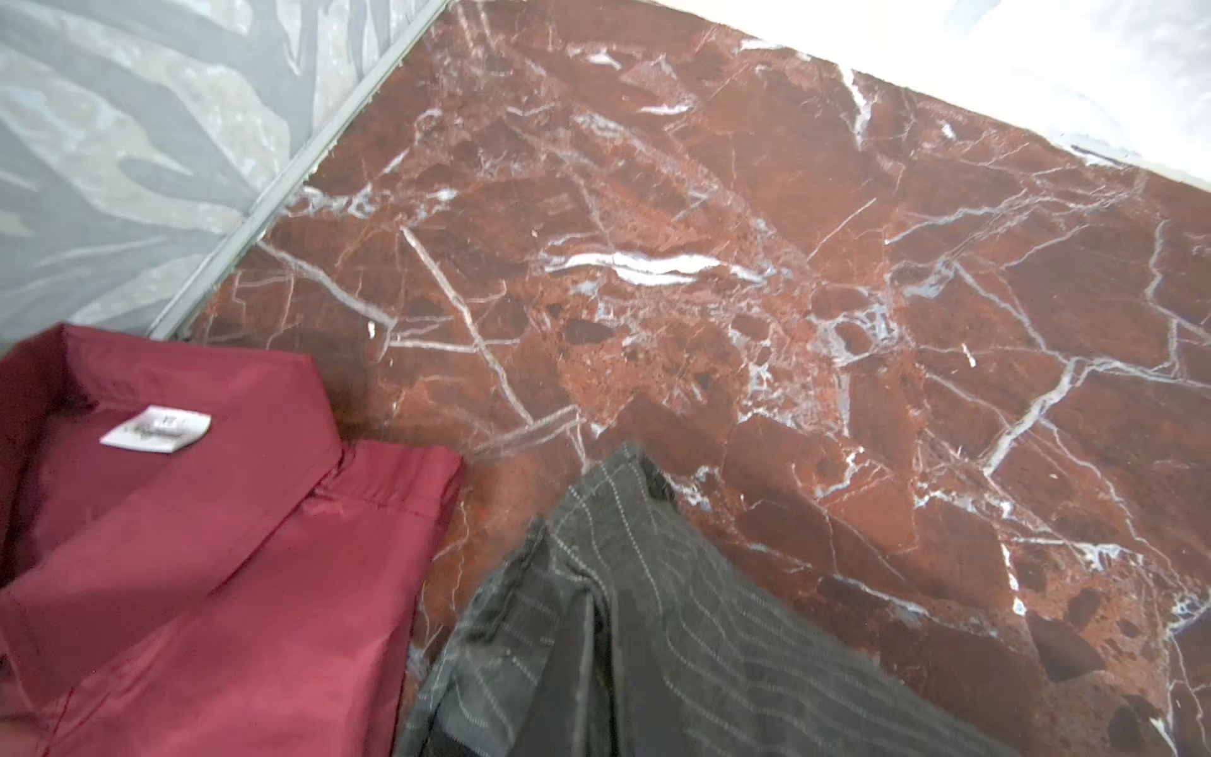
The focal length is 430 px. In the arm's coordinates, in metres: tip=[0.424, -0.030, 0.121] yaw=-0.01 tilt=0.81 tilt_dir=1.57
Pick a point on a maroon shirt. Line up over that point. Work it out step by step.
Maroon shirt: at (212, 576)
Going straight down, the gripper lands at: (602, 579)
Gap right in the image ~ -0.159 m
Gap up in the image ~ 0.005 m
Image right, in the arm's axes = (cos(yaw), sin(yaw)) = (cos(-0.01), sin(-0.01)) = (1.000, -0.010)
Image up, in the arm's axes = (-sin(yaw), cos(yaw)) = (0.010, 1.000)
Move = gap right * image right + gap up * image up = -0.159 * (1.000, -0.010) + 0.005 * (0.010, 1.000) = (-0.159, 0.007) m
Goal = tip + move = (0.424, -0.030) + (-0.159, 0.007) = (0.265, -0.023) m
Length of the move = sqrt((-0.159)**2 + 0.007**2) = 0.159 m
Already lined up (within 0.02 m)? 0.159 >= 0.02, so no
